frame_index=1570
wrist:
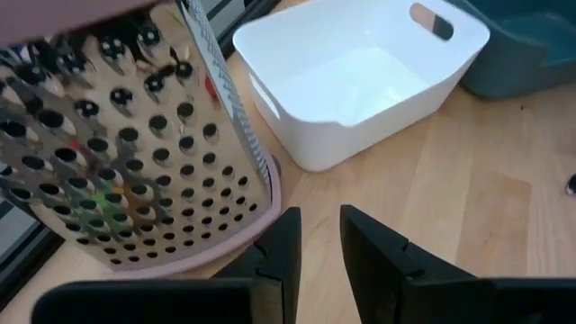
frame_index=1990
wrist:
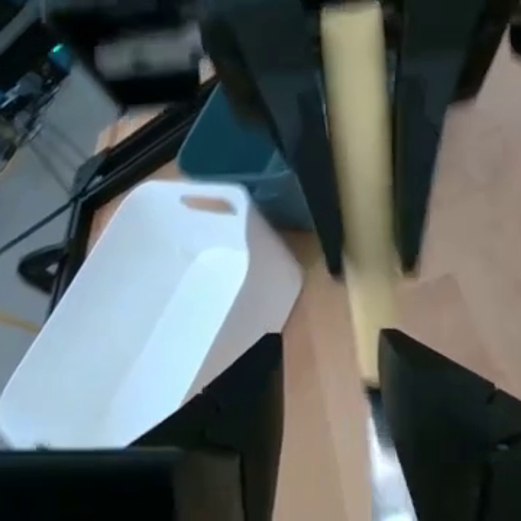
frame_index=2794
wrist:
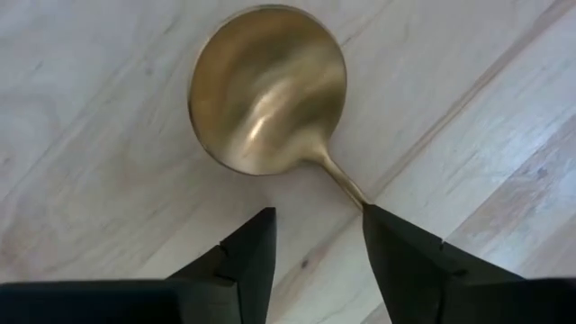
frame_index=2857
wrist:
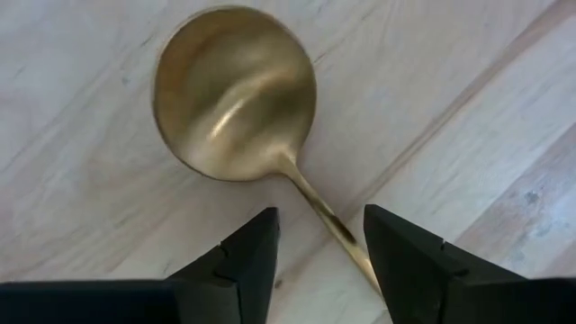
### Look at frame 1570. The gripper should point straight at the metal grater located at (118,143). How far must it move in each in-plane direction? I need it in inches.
left: 3.2 inches and up: 0.9 inches

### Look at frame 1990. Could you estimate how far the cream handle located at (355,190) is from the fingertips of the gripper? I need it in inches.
1.7 inches

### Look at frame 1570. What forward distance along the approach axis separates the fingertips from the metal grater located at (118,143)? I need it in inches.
0.7 inches

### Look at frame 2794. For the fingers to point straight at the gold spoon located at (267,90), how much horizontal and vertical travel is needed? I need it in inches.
left: 0.7 inches and up: 1.8 inches

